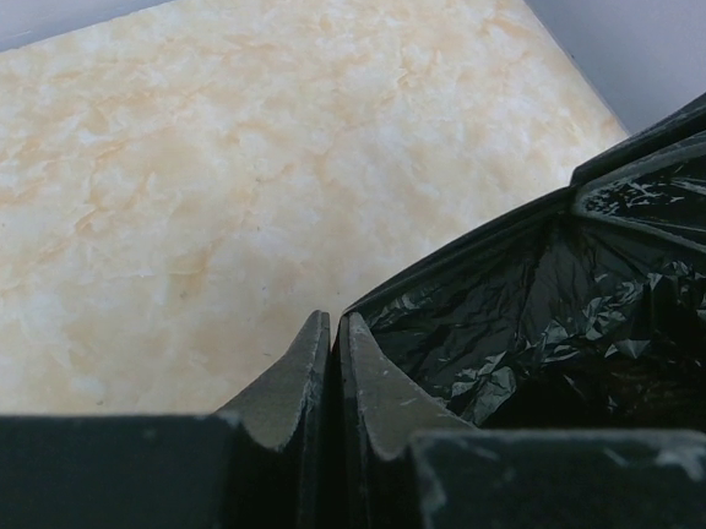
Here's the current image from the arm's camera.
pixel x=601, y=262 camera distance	0.210 metres
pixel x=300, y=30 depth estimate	0.549 metres
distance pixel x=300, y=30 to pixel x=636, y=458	0.582 metres
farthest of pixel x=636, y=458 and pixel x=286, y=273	Pixel x=286, y=273
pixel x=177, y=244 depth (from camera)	0.437 metres
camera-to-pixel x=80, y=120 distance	0.442 metres
